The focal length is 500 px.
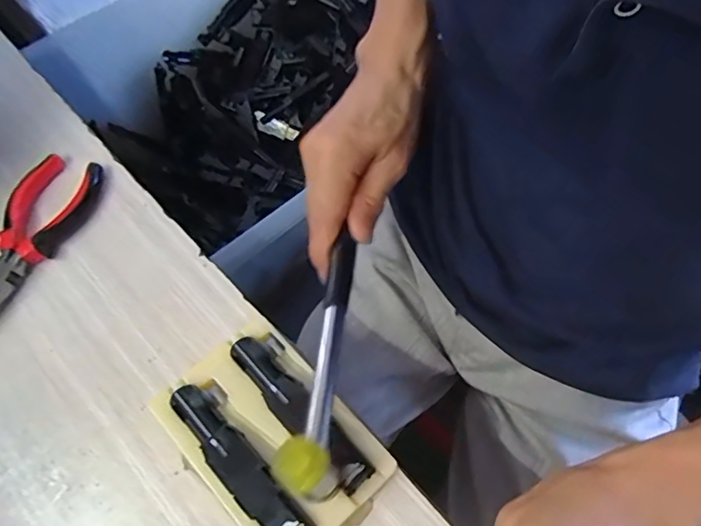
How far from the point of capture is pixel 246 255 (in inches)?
19.61

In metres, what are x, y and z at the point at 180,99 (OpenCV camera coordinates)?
(-0.210, -0.206, 0.720)

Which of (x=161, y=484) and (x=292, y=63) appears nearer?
(x=161, y=484)

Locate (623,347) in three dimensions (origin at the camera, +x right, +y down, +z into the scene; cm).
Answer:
(21.0, 6.4, 34.6)

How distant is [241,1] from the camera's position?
0.72 metres

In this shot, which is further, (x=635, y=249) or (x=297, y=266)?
(x=297, y=266)

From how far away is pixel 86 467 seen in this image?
337 millimetres

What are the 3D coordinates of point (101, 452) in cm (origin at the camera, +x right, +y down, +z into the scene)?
(-15.5, 12.3, 34.0)

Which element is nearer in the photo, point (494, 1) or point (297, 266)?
point (494, 1)

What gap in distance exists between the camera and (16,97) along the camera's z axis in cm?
46.0

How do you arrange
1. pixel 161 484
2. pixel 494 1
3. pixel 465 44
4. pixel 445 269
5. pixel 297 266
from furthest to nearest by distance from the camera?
pixel 297 266 → pixel 445 269 → pixel 161 484 → pixel 465 44 → pixel 494 1

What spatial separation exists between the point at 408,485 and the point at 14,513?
0.791 ft

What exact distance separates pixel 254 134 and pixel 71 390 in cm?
45.4

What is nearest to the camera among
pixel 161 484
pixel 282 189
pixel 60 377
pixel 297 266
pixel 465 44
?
pixel 465 44

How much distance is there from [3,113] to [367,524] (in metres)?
0.41

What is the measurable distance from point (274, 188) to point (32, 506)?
17.87 inches

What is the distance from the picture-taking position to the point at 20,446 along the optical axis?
351 millimetres

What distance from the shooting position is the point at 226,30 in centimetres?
72.4

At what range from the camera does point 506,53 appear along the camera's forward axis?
0.26 m

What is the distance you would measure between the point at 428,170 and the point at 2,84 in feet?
1.09

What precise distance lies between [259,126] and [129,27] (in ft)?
0.56

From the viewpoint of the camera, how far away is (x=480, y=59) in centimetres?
28.6

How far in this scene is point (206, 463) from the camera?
0.984 ft
